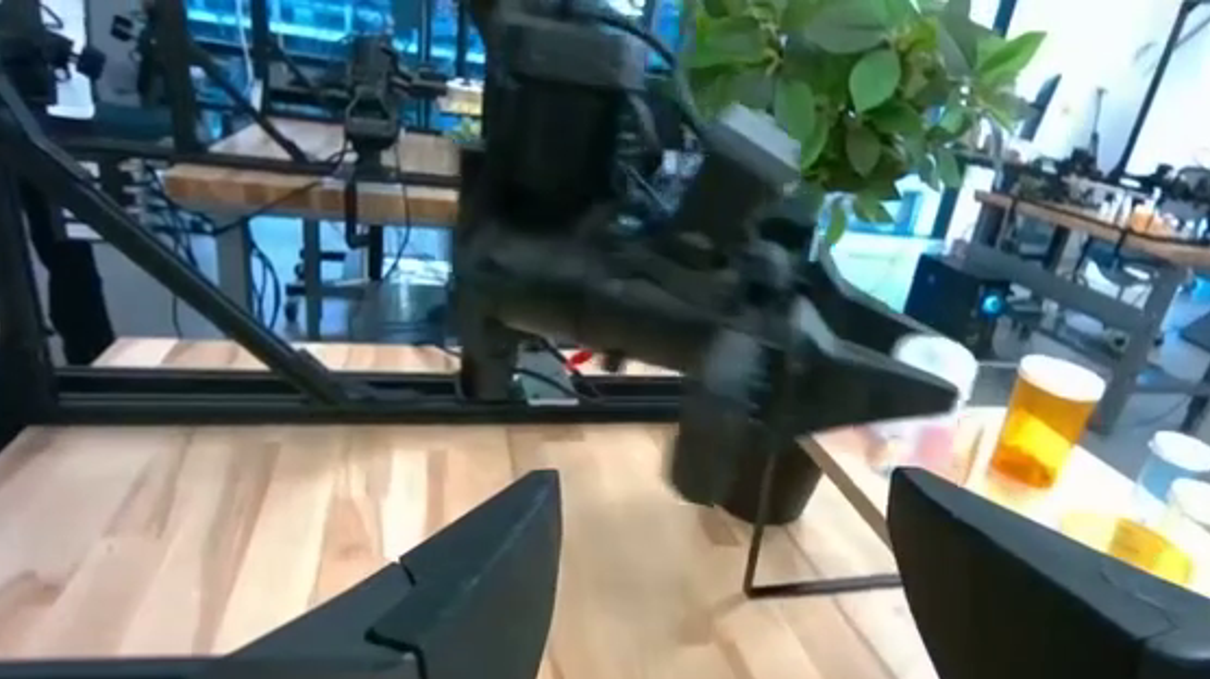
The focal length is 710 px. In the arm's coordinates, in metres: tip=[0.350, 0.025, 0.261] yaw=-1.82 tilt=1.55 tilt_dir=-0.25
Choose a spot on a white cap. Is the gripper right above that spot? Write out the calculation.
White cap: pixel (1189, 453)
Where the gripper would land: below the image
Error right in the image ~ 0.247 m
Error up in the image ~ 0.204 m
Image right, in the arm's axes = (cos(yaw), sin(yaw)) = (cos(-1.82), sin(-1.82)) = (-0.247, -0.969)
Image up, in the arm's axes = (-sin(yaw), cos(yaw)) = (0.969, -0.247)
Move = error right * image right + error up * image up = 0.247 * (-0.247, -0.969) + 0.204 * (0.969, -0.247) = (0.137, -0.290) m
Target = tip + move = (0.350, 0.025) + (0.137, -0.290) = (0.487, -0.265) m
Length of the move = sqrt(0.137**2 + (-0.290)**2) = 0.321 m
Lined up (within 0.02 m)? 0.321 >= 0.02, so no
